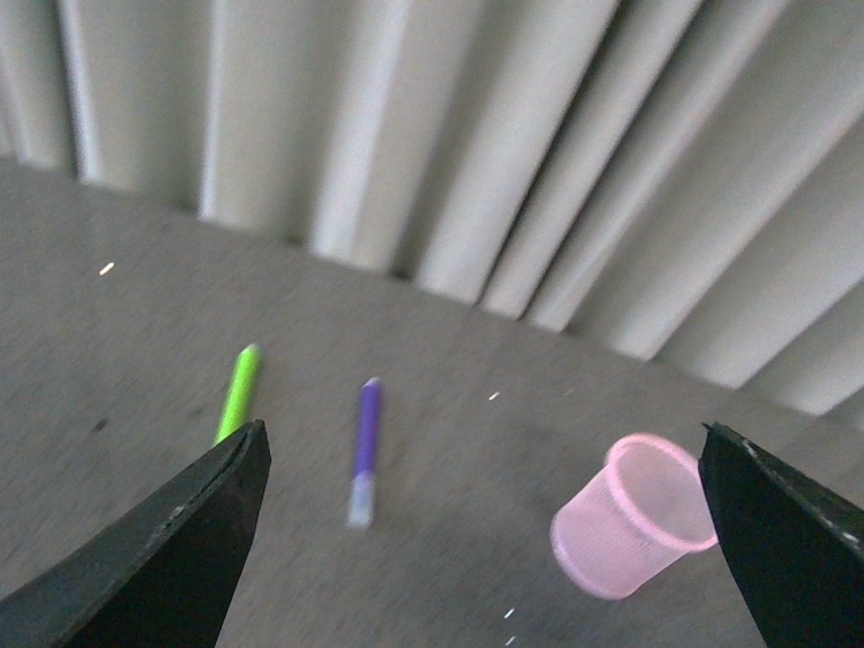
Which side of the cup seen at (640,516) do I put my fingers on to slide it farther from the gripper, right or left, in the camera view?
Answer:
left
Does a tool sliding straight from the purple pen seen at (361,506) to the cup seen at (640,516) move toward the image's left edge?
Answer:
no
